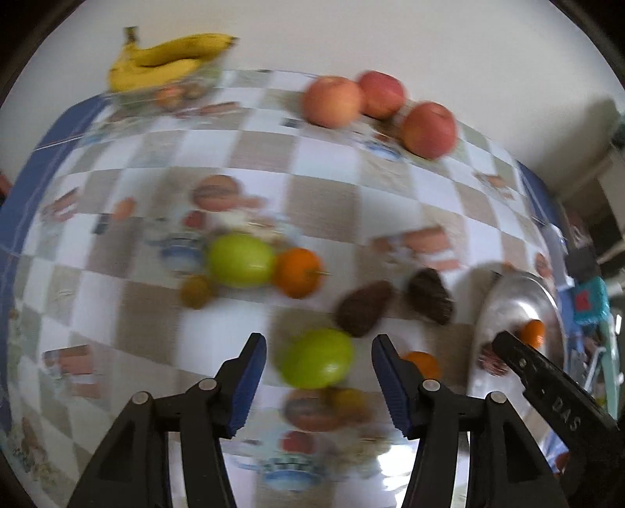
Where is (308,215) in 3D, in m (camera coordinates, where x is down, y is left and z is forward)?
(-0.051, 0.007, 0.202)

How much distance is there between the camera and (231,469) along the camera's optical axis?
0.423ft

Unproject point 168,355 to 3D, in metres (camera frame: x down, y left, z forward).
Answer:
(0.061, 0.112, 0.150)

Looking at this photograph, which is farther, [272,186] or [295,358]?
[272,186]

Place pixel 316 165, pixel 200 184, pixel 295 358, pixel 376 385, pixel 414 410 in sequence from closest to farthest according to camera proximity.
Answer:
pixel 414 410, pixel 295 358, pixel 376 385, pixel 200 184, pixel 316 165

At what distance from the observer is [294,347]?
0.486 feet

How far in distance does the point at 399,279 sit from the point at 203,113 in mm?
301

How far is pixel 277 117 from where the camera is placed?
24.1 cm

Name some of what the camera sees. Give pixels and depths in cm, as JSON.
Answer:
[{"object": "checkered tablecloth", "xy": [324, 188], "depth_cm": 21.1}, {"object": "green apple", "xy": [317, 358], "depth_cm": 14.1}]

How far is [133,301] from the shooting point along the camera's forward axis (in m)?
0.16

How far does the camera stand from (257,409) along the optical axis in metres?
0.15

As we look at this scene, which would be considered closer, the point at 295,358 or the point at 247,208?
the point at 295,358

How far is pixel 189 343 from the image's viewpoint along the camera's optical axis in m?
0.16

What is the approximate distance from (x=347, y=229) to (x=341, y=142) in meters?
0.11

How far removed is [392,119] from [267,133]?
7.28 inches

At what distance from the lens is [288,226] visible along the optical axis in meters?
0.20

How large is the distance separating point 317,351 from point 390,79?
0.33 meters

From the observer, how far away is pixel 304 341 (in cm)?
14.8
